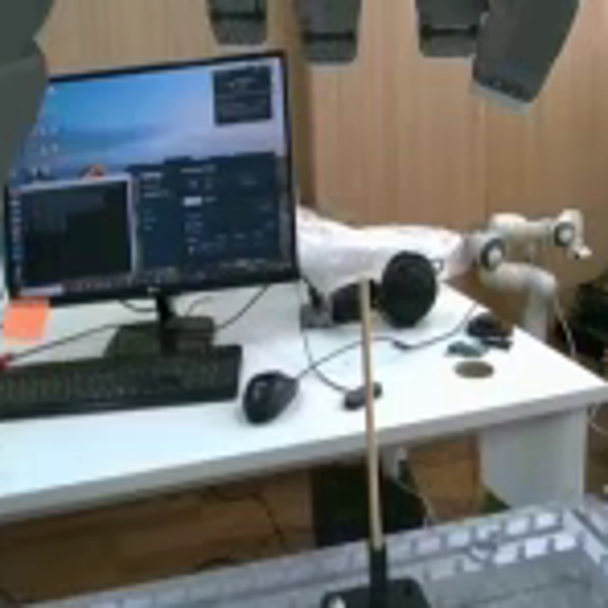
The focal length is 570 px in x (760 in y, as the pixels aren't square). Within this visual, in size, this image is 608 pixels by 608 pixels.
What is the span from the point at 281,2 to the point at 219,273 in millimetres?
1932

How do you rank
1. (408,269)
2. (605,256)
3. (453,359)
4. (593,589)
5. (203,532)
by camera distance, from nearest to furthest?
1. (593,589)
2. (453,359)
3. (408,269)
4. (203,532)
5. (605,256)

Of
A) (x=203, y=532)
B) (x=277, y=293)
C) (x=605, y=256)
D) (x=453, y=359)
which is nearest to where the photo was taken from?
(x=453, y=359)

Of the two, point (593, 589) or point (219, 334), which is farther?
point (219, 334)

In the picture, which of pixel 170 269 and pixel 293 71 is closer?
pixel 170 269

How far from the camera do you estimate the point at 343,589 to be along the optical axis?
401 millimetres

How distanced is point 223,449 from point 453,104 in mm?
2327

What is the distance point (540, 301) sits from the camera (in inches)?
105.47

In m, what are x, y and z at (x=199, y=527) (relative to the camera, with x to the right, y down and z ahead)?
(-0.367, 0.586, 1.986)

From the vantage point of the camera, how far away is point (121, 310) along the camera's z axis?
126.6 cm

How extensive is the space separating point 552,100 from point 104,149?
2.553 metres

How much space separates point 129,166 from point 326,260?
1.324ft

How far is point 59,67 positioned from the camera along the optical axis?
2509 millimetres

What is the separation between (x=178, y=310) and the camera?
1.211 m

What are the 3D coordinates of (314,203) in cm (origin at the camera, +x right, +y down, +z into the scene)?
(4.6, -36.2, 266.6)

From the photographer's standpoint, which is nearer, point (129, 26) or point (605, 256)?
point (129, 26)

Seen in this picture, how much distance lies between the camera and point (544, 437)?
2.685 feet

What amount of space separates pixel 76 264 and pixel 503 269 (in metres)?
2.121

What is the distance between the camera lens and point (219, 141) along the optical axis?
3.366 feet

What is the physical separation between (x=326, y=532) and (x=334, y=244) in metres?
0.431

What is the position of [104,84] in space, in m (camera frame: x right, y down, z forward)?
(-0.372, -0.309, 1.012)

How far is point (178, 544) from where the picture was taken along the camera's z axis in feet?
6.319

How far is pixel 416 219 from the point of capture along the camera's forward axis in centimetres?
277.6
